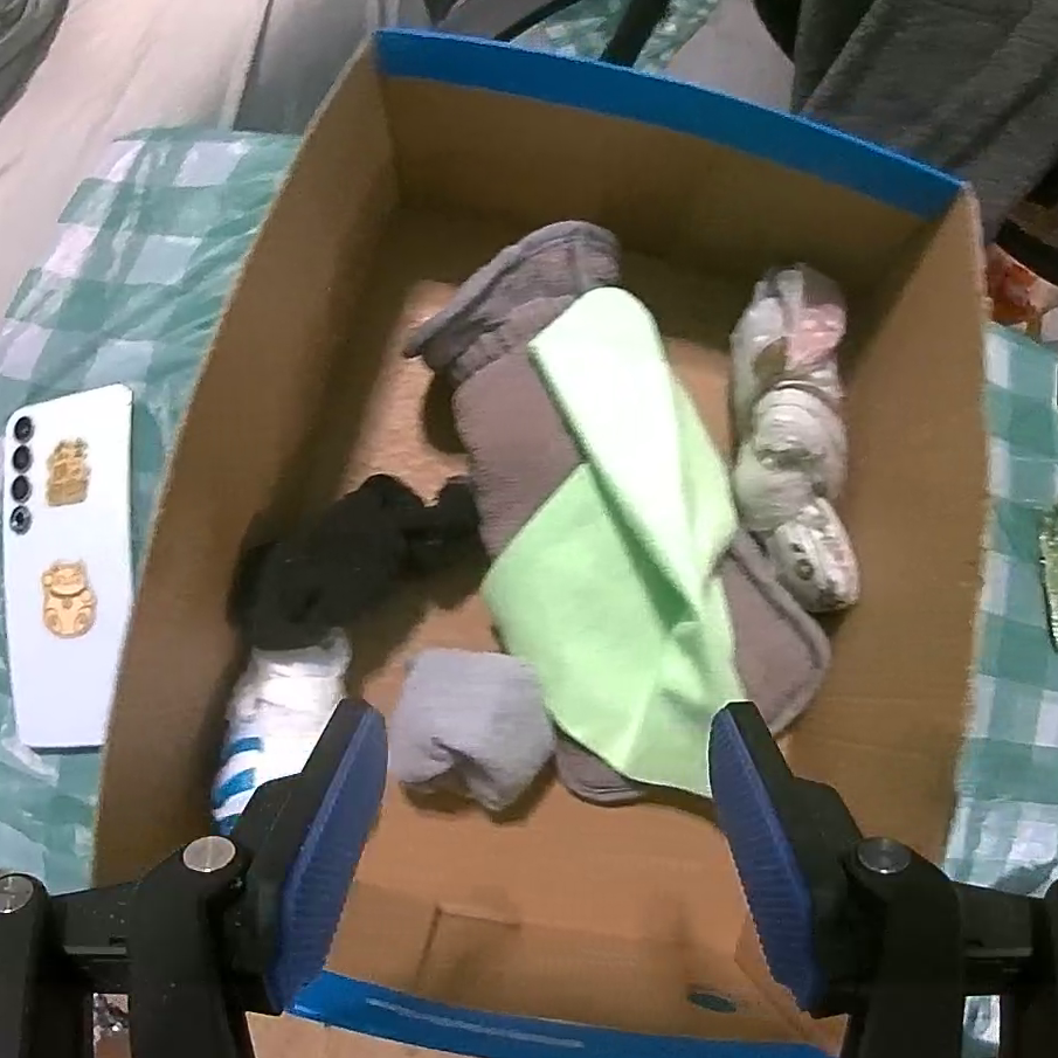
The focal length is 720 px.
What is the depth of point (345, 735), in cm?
10.4
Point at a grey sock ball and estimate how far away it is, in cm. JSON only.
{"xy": [467, 724], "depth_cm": 22.4}
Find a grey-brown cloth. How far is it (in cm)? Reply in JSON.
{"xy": [513, 431], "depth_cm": 23.8}
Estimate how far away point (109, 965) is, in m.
0.06
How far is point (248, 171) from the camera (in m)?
0.31
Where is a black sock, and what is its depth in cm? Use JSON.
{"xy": [326, 560], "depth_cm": 23.5}
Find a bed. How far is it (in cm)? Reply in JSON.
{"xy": [174, 11], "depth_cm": 62.6}
